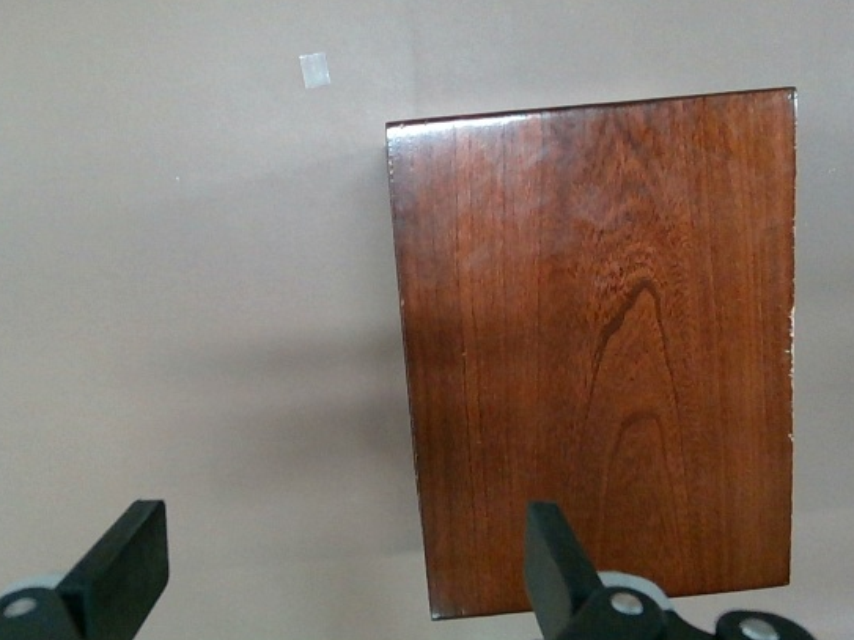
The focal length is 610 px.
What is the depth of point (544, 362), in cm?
39.7
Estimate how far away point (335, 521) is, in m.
0.633
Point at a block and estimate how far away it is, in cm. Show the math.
Pixel: (595, 255)
Opposite edges: (407, 371), (791, 337)
Size in pixels = sqrt((791 - 407)**2 + (371 - 337)**2) = 386 px
Physical size ~ 25.4 cm
Distance from the camera = focal length * physical size / size in pixels = 610 * 25.4 / 386 = 40.1 cm
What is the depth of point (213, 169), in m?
0.578
